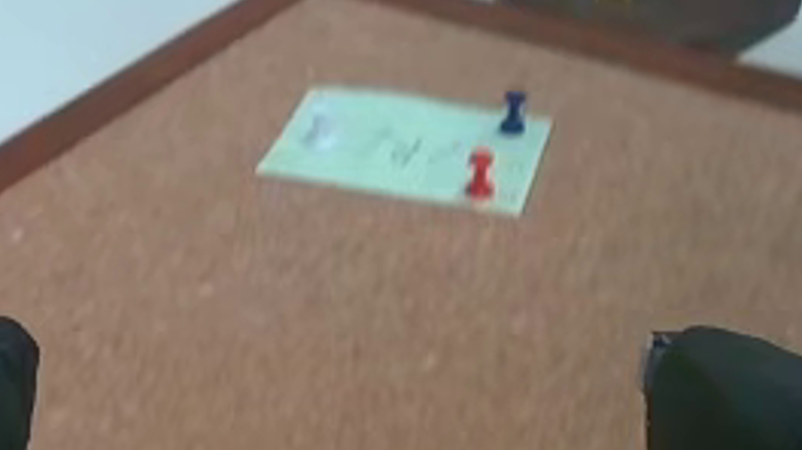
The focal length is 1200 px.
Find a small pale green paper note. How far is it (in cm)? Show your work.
Position in the image: (378, 141)
Edge pixels: (287, 127), (536, 166)
Size in the image = sqrt((536 - 287)^2 + (166 - 127)^2) = 252 px
Actual size ≈ 7.4 cm
Depth = focal length * actual size / size in the image = 1200 * 7.4 / 252 = 35.2 cm
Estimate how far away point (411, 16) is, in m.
0.412
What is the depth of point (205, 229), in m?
0.320
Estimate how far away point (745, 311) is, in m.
0.276
